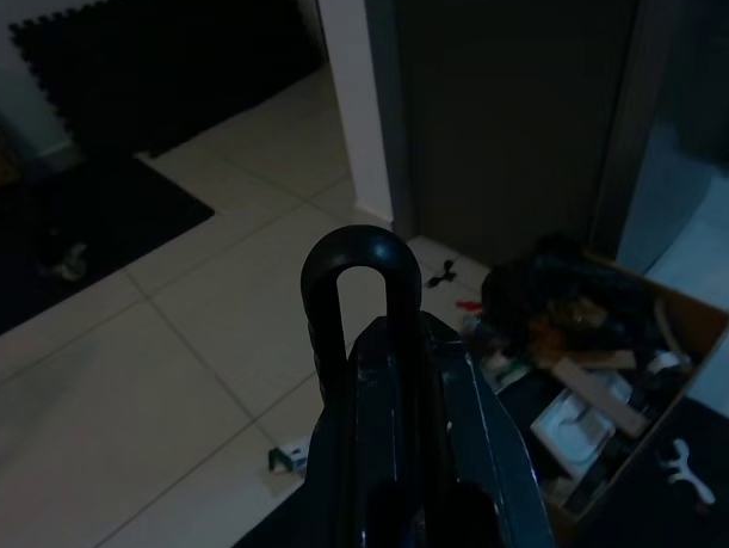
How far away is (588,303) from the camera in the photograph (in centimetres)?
68.8

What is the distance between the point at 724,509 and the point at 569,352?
0.30 metres

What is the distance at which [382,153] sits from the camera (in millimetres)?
1082

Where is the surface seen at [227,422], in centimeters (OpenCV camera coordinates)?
(-26.6, 28.7, 94.9)

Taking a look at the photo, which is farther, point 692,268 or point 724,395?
point 692,268

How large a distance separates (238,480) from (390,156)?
2.387 feet

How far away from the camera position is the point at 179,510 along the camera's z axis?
0.84 metres

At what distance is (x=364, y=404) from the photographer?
7.6 cm

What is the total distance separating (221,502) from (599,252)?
793 millimetres

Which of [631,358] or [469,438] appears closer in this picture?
[469,438]

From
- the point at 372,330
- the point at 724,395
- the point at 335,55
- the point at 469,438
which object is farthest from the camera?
the point at 335,55

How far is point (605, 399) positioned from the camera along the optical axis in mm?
645

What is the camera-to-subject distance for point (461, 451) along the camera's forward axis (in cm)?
6.7

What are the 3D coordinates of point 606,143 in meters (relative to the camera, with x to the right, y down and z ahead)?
(0.381, -0.205, 0.756)

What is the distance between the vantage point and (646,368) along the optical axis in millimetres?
706

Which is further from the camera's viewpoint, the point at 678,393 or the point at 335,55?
the point at 335,55

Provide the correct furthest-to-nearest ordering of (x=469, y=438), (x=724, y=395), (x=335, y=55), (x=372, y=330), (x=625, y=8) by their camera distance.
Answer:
(x=335, y=55), (x=724, y=395), (x=625, y=8), (x=372, y=330), (x=469, y=438)

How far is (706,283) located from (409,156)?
2.256 ft

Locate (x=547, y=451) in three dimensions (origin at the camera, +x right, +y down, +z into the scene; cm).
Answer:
(24.3, 23.6, 64.2)

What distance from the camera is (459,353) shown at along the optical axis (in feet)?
0.28

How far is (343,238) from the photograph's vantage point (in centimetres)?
8.2

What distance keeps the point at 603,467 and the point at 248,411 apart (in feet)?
2.08

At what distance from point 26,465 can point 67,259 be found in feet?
1.88
